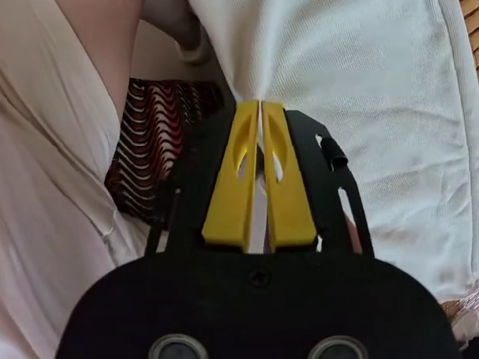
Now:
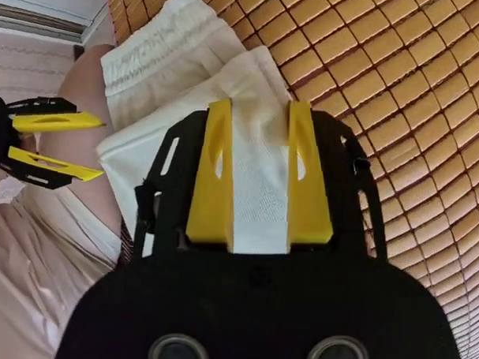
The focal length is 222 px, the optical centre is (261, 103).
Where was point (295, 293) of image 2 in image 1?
on the gripper
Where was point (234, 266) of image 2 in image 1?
on the gripper
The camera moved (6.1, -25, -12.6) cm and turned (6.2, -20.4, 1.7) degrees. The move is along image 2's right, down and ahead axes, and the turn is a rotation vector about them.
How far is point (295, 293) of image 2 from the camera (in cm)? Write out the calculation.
Same point in image 1: it moves with the camera, so can't triangulate
Depth ≈ 4.0 cm
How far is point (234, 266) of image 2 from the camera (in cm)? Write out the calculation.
Same point in image 1: it moves with the camera, so can't triangulate
Depth ≈ 4.6 cm
